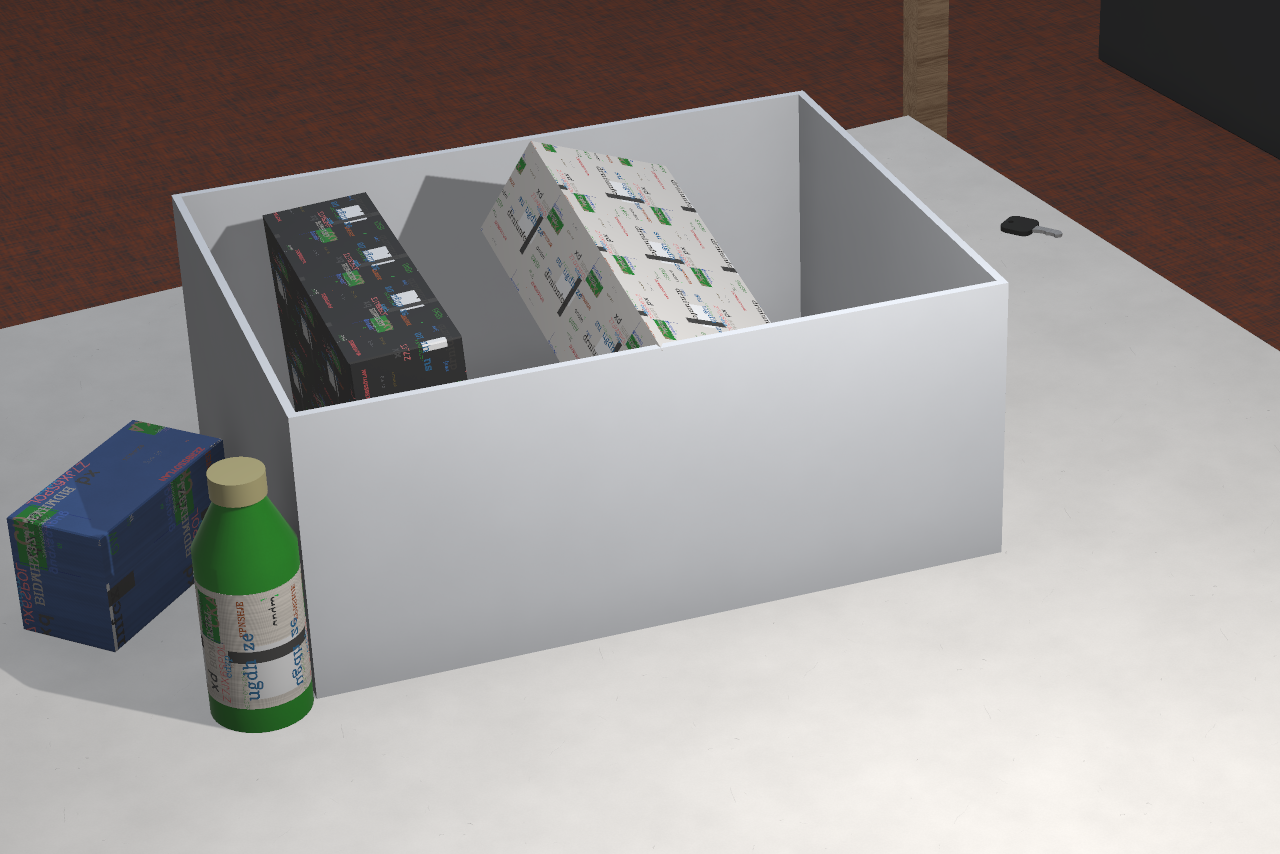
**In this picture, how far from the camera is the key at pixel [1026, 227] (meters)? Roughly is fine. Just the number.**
2.1

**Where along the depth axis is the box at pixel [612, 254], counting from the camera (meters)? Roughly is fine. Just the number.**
1.6

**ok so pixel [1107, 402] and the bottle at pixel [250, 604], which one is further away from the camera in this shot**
pixel [1107, 402]

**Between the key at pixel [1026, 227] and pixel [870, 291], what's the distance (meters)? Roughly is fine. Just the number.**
0.3

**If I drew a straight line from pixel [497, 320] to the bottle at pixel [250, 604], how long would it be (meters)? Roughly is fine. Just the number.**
0.4

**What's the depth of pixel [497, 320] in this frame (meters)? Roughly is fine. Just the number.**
1.9

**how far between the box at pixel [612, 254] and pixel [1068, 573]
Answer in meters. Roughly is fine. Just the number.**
0.3

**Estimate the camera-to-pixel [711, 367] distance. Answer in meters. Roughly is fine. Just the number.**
1.6

